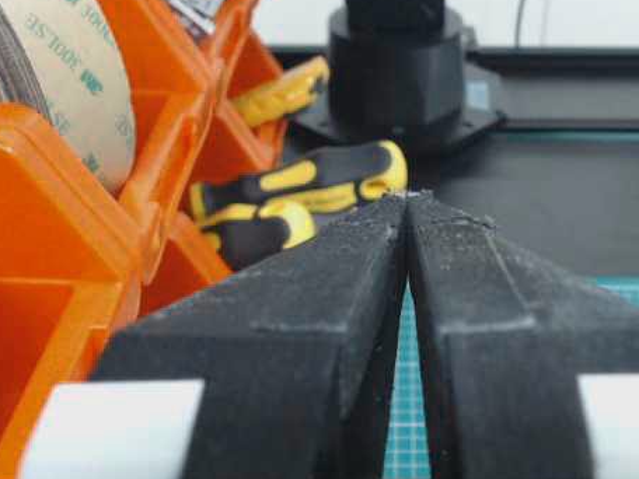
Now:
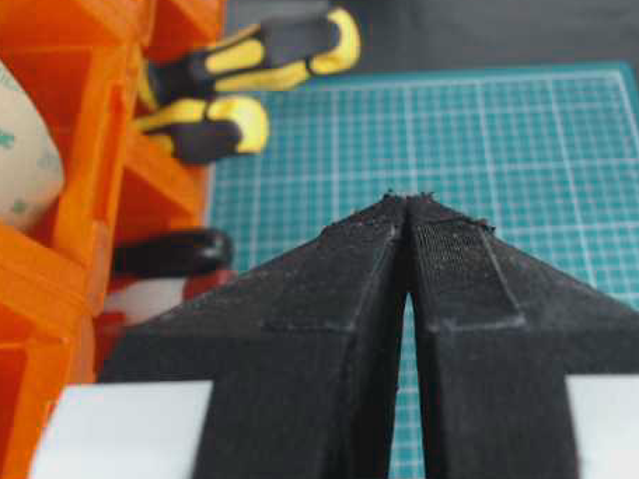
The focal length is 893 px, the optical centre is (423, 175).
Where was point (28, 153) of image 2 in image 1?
[110, 110]
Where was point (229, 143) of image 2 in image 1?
[275, 242]
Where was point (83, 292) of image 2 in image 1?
[138, 246]
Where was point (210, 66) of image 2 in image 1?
[263, 184]
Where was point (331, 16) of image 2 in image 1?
[382, 144]
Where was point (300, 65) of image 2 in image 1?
[349, 187]
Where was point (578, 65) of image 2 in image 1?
[610, 279]
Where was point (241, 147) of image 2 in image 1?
[287, 246]
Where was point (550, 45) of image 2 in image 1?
[582, 261]
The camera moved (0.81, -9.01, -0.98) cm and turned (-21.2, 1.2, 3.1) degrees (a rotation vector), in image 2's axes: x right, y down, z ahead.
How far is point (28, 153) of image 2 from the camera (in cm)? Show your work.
Same point in image 1: (110, 110)
Lens distortion: small
Without the rotation = (110, 110) rotated by (21.2, -1.2, -3.1) degrees = (43, -230)
Shift in y = -230 − 153 = -383 px
Pixels from centre = -230 − 175 = -405 px
Depth = (focal length × move down − pixels from centre × move ahead) / shift = (893 × (-9.01) − (-405) × (-0.98)) / (-383) = (-8045.93 − 396.9) / (-383) = -8442.83 / (-383) = 22.0 cm
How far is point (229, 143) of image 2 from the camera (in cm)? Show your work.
Same point in image 1: (275, 242)
Lens distortion: small
Without the rotation = (275, 242) rotated by (21.2, -1.2, -3.1) degrees = (244, -88)
Shift in y = -88 − 143 = -231 px
Pixels from centre = -88 − 175 = -263 px
Depth = (focal length × move down − pixels from centre × move ahead) / shift = (893 × (-9.01) − (-263) × (-0.98)) / (-231) = (-8045.93 − 257.74) / (-231) = -8303.67 / (-231) = 35.9 cm
